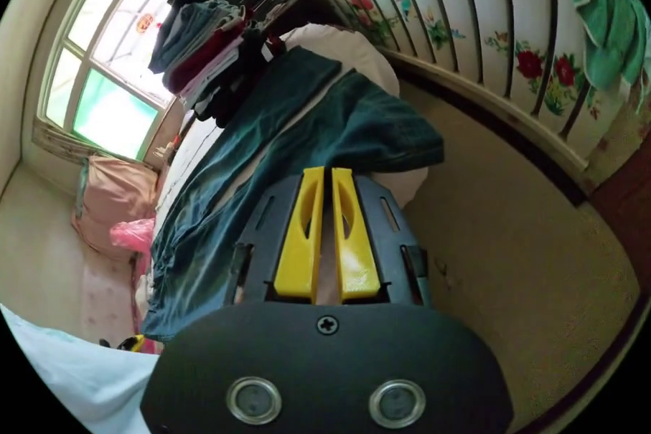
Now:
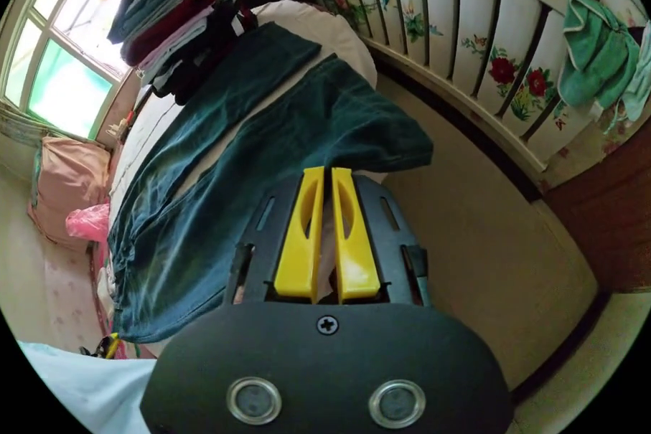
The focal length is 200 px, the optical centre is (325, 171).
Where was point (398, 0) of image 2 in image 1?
[417, 9]
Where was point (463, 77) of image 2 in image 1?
[493, 78]
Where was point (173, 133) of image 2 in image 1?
[214, 153]
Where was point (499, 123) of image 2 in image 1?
[536, 121]
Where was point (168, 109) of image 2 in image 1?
[210, 132]
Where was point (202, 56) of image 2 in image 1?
[237, 82]
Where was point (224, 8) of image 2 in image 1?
[252, 37]
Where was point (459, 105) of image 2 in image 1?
[494, 108]
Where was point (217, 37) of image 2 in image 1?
[249, 64]
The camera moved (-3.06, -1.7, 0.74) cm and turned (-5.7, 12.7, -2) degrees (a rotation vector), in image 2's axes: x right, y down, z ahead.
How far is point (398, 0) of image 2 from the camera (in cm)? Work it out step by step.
Same point in image 1: (417, 9)
Lens distortion: too large to triangulate
Depth ≈ 56.2 cm
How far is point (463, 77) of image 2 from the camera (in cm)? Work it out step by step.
Same point in image 1: (493, 78)
Lens distortion: too large to triangulate
Depth ≈ 60.2 cm
